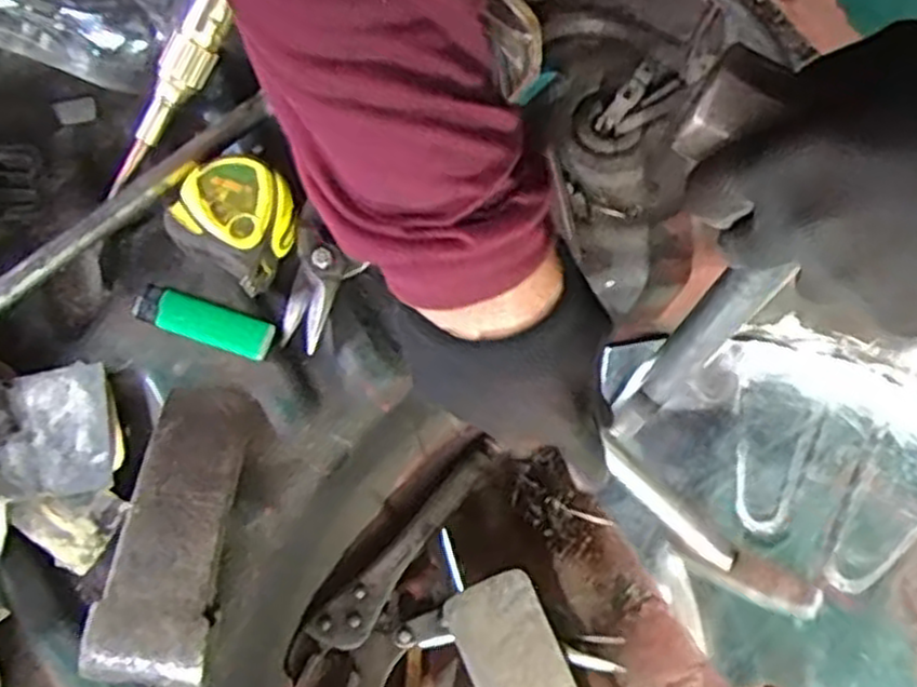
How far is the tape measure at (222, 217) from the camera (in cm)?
47.8
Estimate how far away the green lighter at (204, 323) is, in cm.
47.9
